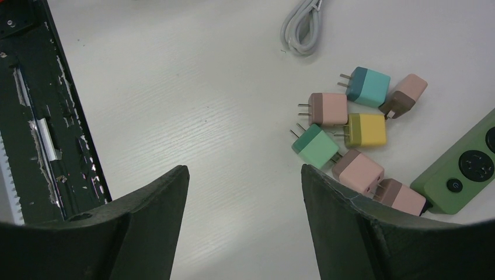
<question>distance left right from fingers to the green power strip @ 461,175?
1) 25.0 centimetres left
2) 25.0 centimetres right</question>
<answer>2</answer>
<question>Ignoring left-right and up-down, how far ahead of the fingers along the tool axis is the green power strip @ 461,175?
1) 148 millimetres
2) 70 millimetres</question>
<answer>2</answer>
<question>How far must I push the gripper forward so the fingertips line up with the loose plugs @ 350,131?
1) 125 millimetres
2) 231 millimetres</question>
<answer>1</answer>
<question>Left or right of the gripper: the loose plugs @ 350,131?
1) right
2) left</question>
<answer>1</answer>
